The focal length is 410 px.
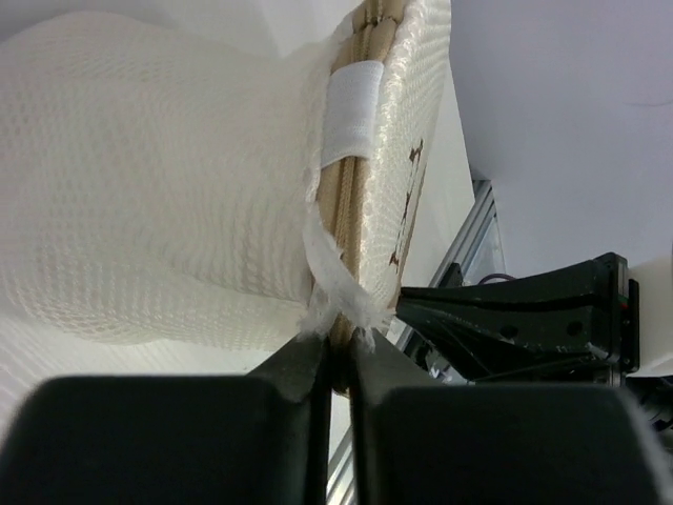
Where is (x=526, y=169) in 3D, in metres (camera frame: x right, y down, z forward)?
(0.309, -0.142, 0.689)

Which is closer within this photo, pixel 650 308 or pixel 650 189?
pixel 650 308

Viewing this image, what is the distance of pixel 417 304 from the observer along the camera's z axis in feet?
0.82

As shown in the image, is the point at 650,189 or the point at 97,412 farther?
the point at 650,189

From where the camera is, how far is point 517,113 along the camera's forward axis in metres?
0.63

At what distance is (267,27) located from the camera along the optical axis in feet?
0.98

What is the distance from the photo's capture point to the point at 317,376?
0.08 metres

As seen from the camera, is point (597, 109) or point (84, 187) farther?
point (597, 109)

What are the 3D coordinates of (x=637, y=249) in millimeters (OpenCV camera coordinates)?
(502, -7, 692)

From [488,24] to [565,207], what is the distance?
0.33m

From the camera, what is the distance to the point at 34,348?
199mm

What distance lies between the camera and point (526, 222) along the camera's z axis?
2.495 ft

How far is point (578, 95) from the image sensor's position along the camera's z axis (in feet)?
1.88

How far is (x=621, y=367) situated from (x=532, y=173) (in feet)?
1.85

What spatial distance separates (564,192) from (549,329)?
56.8cm

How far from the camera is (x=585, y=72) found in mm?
550

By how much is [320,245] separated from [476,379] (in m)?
0.20
